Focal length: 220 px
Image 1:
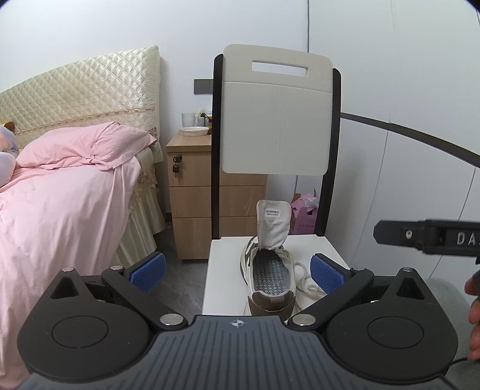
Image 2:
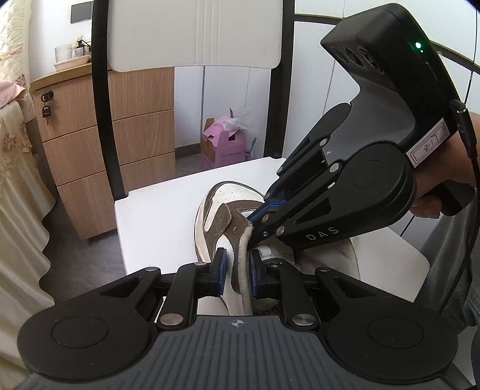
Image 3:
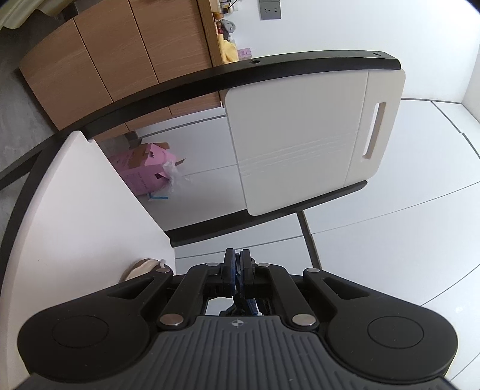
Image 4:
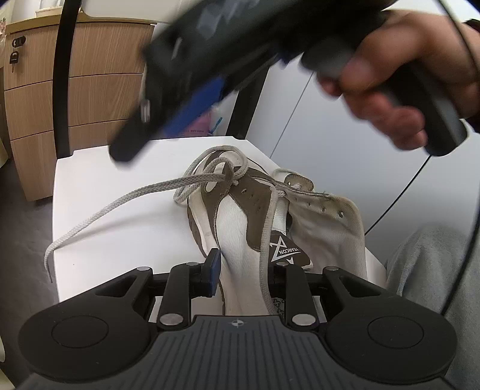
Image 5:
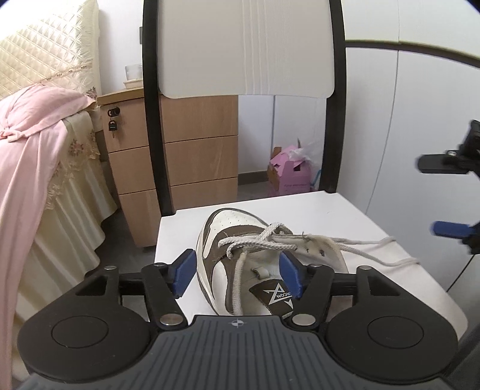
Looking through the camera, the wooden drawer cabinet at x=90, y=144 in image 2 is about 51.5 cm away.
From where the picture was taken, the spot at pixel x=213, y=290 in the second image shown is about 9.8 cm away.
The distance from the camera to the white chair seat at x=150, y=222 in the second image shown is 28.4 cm.
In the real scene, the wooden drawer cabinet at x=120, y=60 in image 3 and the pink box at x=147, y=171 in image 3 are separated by 44.0 cm, point to point.
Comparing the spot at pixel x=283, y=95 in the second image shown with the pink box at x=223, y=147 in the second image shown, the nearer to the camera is the spot at pixel x=283, y=95 in the second image shown.
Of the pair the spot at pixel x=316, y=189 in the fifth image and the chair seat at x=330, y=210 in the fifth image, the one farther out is the spot at pixel x=316, y=189 in the fifth image.
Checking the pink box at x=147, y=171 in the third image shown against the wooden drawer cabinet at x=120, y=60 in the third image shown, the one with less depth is the wooden drawer cabinet.
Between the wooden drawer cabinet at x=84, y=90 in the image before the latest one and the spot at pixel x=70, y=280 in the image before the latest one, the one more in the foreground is the spot at pixel x=70, y=280 in the image before the latest one.
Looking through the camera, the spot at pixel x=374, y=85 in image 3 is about 28.9 cm away.
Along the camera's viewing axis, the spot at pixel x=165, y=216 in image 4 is 23.1 cm out.
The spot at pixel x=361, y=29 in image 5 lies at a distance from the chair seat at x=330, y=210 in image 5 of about 55.1 cm.
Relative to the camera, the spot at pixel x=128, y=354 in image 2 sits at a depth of 4.0 cm.
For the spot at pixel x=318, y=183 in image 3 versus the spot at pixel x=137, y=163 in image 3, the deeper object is the spot at pixel x=137, y=163 in image 3.
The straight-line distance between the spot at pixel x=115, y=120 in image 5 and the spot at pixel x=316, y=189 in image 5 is 74.0 cm.
